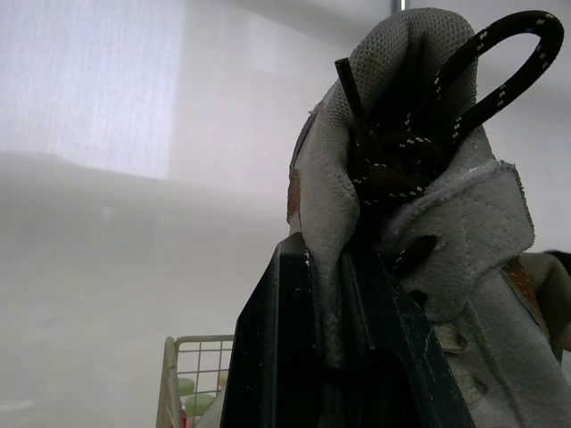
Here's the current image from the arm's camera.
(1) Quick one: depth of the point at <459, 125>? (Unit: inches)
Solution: The camera is separated from the point at <459, 125> by 3.1 inches.
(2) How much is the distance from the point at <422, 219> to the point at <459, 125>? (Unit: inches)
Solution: The estimated distance from the point at <459, 125> to the point at <422, 219> is 0.9 inches.
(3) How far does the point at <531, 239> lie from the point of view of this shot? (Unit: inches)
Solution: From the viewpoint of this photo, the point at <531, 239> is 3.0 inches away.
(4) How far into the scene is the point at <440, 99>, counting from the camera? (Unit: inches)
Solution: The point at <440, 99> is at a depth of 3.2 inches.
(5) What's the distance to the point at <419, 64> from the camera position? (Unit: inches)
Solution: The z-distance from the camera to the point at <419, 64> is 3.2 inches.
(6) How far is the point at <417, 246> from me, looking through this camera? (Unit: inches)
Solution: Seen from the camera, the point at <417, 246> lies at a depth of 3.1 inches.
